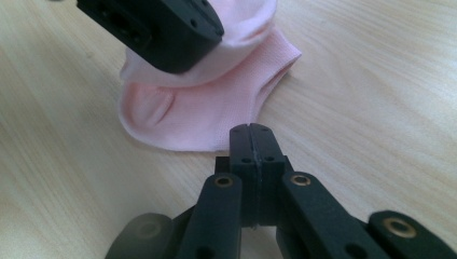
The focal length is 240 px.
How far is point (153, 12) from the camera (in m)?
0.08
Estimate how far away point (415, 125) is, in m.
0.12
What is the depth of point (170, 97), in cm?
11.8
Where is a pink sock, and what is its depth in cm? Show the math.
Position in the image: (181, 110)
Opposite edges: (126, 128), (285, 38)
Size in pixels = sqrt((285 - 126)^2 + (128 - 38)^2) = 183 px
True size ≈ 9.5 cm
Distance = focal length * true size / size in pixels = 240 * 9.5 / 183 = 12.5 cm
